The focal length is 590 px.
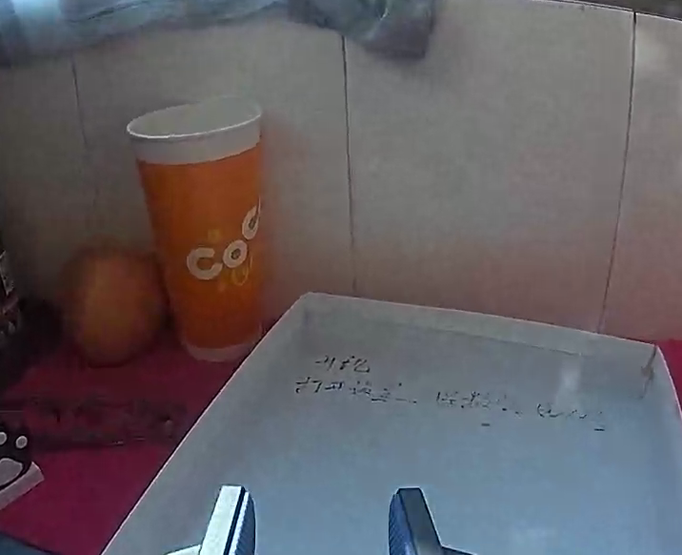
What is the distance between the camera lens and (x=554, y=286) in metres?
0.426

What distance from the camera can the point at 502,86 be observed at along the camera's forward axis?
0.370 m

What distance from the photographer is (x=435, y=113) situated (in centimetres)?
38.3

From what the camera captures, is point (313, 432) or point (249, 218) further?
point (249, 218)

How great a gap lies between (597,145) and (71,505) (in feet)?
1.339

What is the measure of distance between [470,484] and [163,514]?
0.533 ft

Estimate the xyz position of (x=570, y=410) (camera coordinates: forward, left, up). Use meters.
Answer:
(0.350, -0.148, -0.082)

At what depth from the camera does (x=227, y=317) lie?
39.4 centimetres

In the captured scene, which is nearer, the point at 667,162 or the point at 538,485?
the point at 538,485

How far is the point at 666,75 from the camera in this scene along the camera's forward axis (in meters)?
0.350

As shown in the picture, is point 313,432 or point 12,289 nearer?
point 313,432

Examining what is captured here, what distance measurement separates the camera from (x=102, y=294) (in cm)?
37.6

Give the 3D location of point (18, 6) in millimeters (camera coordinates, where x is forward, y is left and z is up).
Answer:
(372, 244, 219)

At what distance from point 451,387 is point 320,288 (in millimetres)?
129

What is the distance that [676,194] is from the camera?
38.4cm

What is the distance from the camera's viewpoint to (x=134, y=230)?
1.435 feet

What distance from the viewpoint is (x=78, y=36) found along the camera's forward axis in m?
0.368

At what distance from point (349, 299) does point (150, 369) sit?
14.9 centimetres

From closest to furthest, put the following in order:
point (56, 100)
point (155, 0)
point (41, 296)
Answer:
1. point (155, 0)
2. point (56, 100)
3. point (41, 296)

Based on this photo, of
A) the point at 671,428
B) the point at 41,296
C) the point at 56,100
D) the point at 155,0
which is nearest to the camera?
the point at 671,428

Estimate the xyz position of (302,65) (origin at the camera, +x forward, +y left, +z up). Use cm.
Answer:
(37.6, 2.5, 14.3)

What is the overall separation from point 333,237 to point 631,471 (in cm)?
25.8

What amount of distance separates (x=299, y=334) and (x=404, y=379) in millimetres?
81
